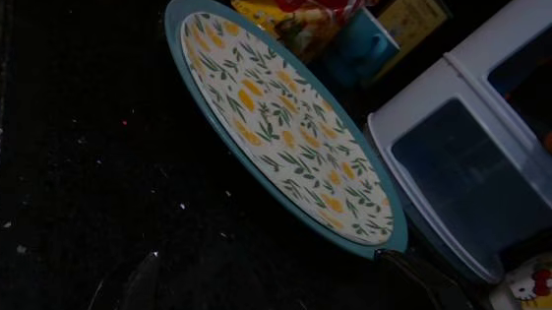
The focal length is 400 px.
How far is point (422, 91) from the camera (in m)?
0.398
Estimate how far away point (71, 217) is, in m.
0.124
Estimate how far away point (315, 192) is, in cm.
23.8
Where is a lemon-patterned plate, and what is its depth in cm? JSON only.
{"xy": [286, 123], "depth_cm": 27.6}
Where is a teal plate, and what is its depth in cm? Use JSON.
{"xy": [179, 12], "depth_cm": 23.7}
